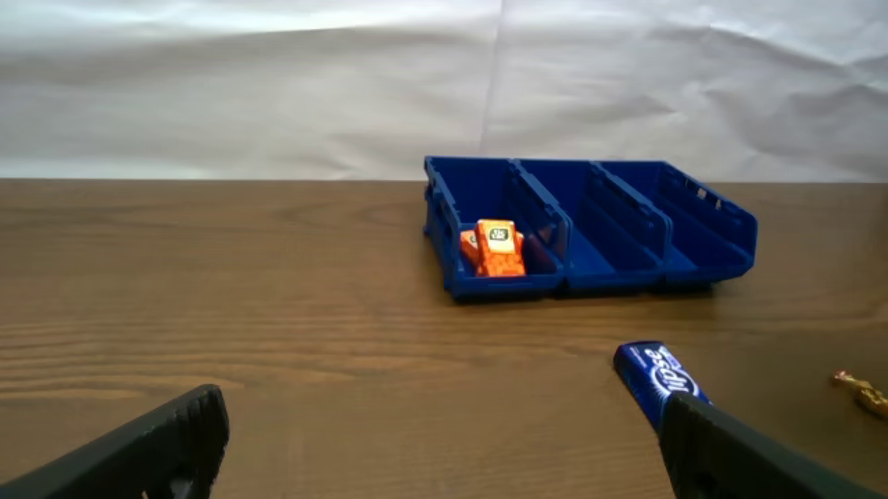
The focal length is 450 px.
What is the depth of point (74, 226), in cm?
45.4
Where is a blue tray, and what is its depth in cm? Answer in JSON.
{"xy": [625, 223], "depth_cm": 45.3}
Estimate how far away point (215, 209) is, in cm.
51.2
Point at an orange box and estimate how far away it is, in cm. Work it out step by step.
Pixel: (501, 248)
Opposite edges: (479, 248), (521, 246)
Size in the image = √((521 − 479)² + (248 − 246)²) = 42 px
Real size ≈ 3.9 cm
Distance = focal length × real size ÷ size in the image = 450 × 3.9 ÷ 42 = 41.8 cm
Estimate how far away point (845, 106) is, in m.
0.698
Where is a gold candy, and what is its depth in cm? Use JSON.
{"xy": [865, 388], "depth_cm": 34.0}
